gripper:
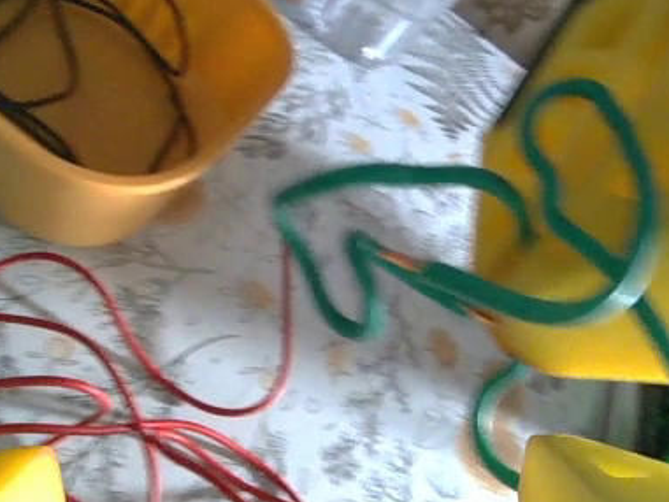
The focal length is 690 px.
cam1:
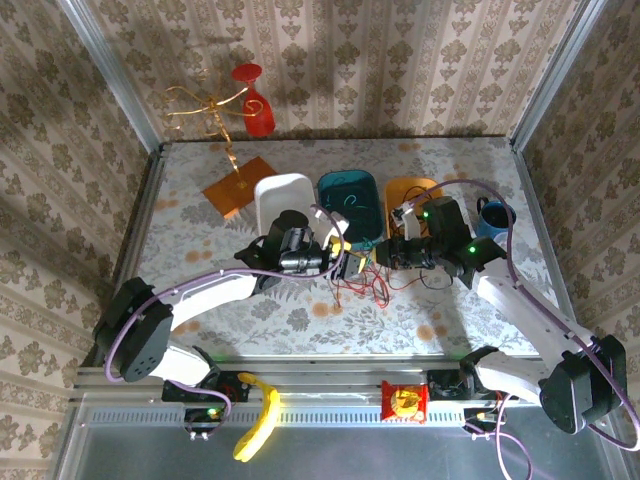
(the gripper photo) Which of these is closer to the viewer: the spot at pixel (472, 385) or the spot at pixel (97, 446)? the spot at pixel (97, 446)
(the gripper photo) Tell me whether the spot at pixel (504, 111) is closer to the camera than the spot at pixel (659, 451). yep
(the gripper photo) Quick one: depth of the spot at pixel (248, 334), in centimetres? ~30.5 cm
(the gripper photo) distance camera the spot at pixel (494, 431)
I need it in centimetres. ~35.1 cm
